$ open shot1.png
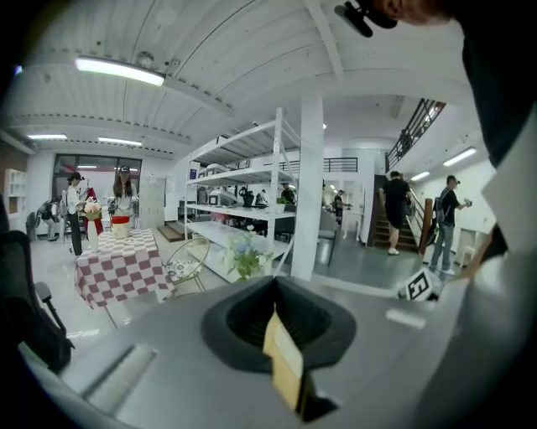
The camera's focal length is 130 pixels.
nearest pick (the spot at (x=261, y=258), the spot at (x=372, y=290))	The spot at (x=261, y=258).
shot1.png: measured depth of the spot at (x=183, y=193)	14.5 feet.
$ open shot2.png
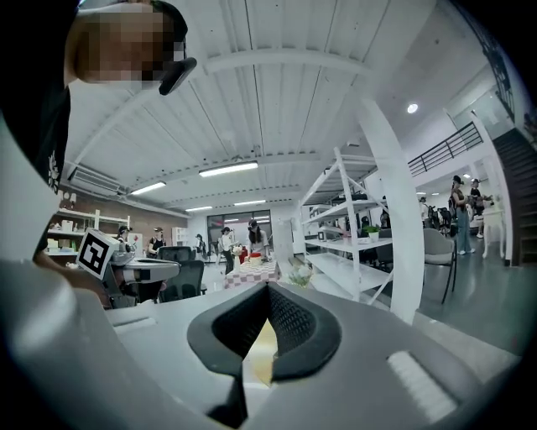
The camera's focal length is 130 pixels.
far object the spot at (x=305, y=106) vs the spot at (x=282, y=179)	The spot at (x=282, y=179).
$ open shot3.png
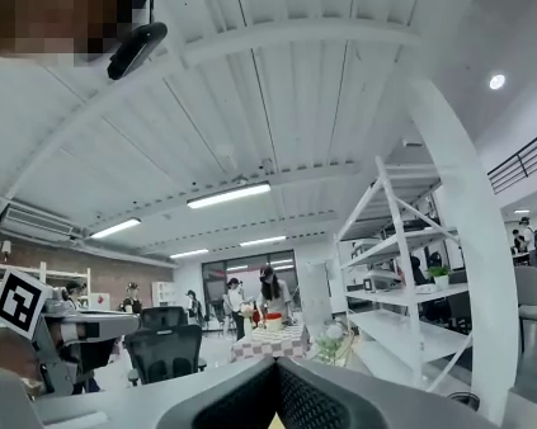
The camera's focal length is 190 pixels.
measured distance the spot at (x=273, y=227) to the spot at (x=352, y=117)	10.3 feet.
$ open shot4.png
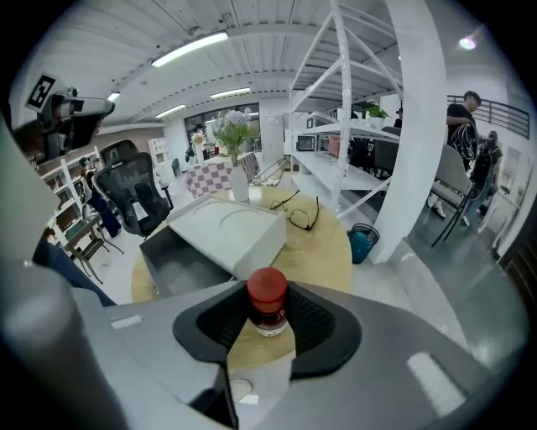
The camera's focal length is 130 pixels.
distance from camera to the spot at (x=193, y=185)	4.3 feet.
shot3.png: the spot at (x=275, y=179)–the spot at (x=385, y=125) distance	5.3 feet.
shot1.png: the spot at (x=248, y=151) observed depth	5.7 feet.
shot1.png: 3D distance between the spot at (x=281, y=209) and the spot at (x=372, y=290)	4.7 feet.
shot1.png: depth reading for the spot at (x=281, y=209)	4.5 feet.
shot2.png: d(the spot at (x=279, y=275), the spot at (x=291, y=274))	5.3 feet.
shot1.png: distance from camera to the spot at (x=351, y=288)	4.0 feet.
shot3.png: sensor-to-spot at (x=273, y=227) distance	15.5 feet.
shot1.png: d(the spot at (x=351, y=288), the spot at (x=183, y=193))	18.8 feet.
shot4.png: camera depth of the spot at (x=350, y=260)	0.7 feet.
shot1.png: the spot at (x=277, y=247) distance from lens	4.8 feet.
